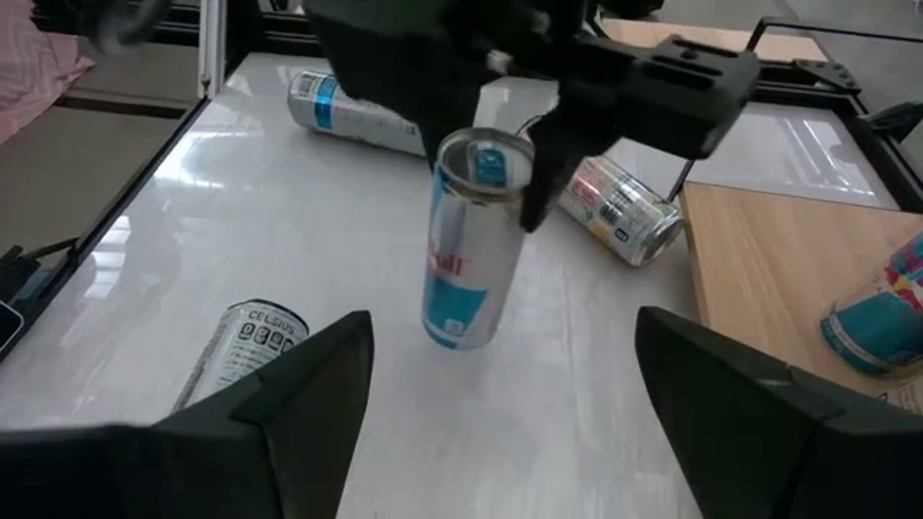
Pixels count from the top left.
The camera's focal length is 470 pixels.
### How much jaw opening does the canned beverage require (m)? A rough figure will do. Just the number.
0.05

### Quick one: depth of the canned beverage (m)? A rough figure will do. Just the number.
0.24

